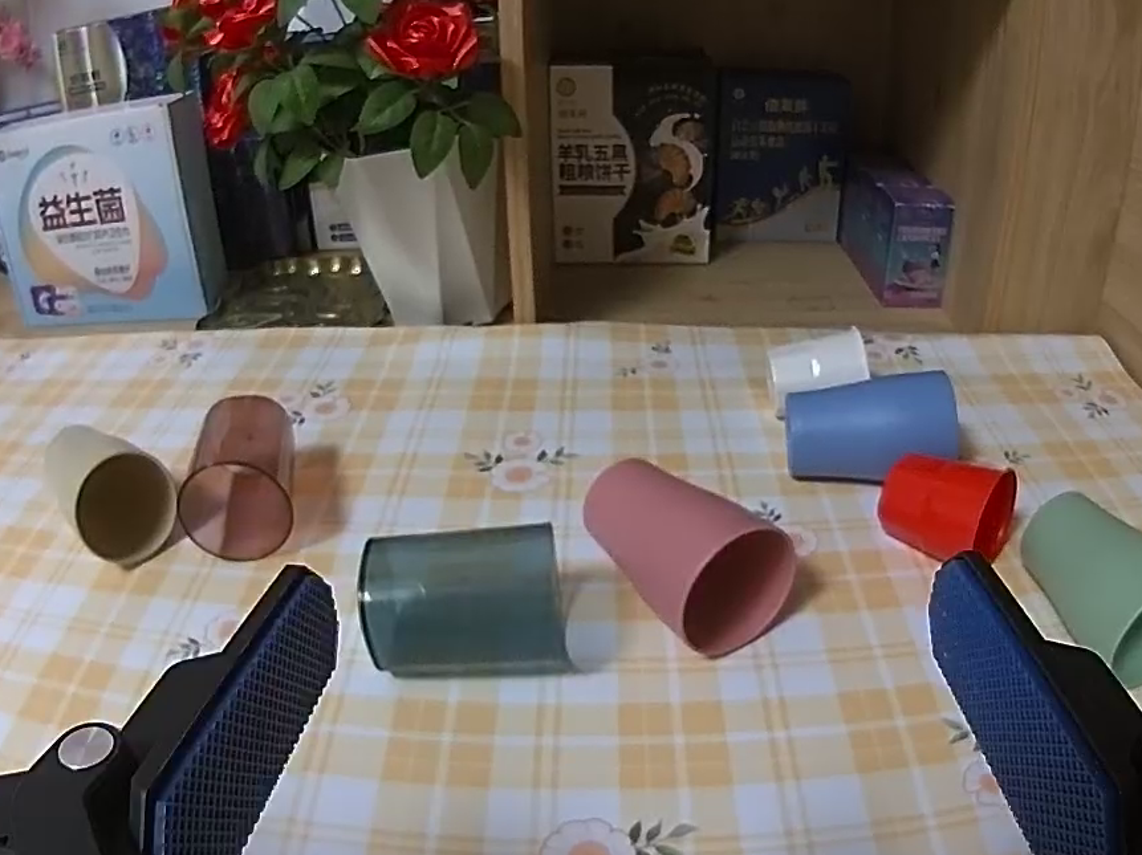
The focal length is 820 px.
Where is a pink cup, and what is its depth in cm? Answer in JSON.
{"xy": [702, 560], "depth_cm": 35.7}
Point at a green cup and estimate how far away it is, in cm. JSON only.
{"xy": [1114, 583], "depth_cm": 34.2}
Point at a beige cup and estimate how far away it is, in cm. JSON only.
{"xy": [105, 483], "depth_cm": 42.8}
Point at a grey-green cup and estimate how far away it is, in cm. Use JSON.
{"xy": [466, 602], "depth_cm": 34.6}
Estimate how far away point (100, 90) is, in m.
0.769
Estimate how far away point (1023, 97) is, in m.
0.613
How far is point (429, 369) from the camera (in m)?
0.645
